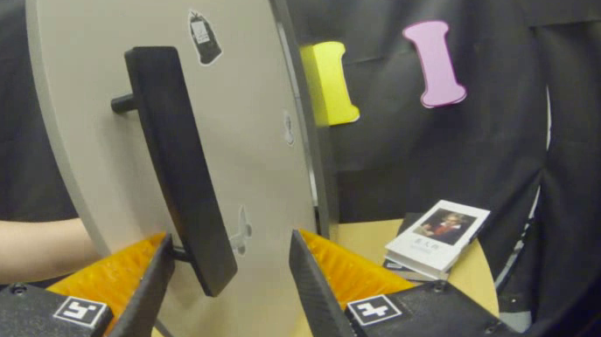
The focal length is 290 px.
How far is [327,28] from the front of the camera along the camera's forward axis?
2.428 feet

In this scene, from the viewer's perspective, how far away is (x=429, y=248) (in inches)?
20.76

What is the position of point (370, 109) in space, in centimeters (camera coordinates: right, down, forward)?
(21.7, -19.1, 81.4)

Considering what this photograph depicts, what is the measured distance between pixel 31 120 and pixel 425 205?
48.66 inches

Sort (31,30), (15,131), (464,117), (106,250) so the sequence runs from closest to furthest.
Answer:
(31,30), (106,250), (15,131), (464,117)

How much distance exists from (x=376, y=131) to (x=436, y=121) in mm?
196

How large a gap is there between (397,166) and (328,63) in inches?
16.47

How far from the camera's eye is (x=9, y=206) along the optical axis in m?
0.399

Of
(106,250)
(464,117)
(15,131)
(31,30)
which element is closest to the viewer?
(31,30)

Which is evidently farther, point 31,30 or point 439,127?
point 439,127

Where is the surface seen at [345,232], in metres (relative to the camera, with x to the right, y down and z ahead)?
(0.136, 0.212, 0.797)

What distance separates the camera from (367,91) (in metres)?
0.793

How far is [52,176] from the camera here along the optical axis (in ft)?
1.734

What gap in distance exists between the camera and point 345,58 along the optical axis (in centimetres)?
76.9

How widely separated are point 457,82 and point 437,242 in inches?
19.69

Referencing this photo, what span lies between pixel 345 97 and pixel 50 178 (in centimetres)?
89.1

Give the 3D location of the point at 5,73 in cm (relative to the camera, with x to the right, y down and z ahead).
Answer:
(-78.0, -26.4, 39.4)

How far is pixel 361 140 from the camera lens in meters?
0.862

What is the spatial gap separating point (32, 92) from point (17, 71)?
4.03 inches

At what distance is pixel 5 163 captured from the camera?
412 millimetres

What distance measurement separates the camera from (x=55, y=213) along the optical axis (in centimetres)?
54.3

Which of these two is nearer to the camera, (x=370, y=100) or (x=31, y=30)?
(x=31, y=30)

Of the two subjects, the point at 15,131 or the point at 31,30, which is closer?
the point at 31,30
